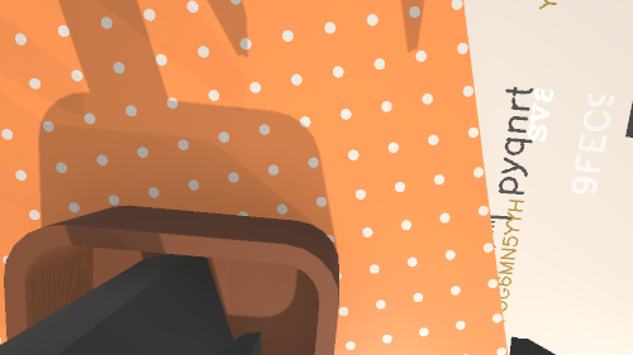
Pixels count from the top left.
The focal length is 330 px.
- the tray at column 237, row 283 observed depth: 0.163 m.
- depth at the box at column 100, row 348: 0.092 m.
- the point at column 534, row 29 depth from viewpoint: 0.143 m.
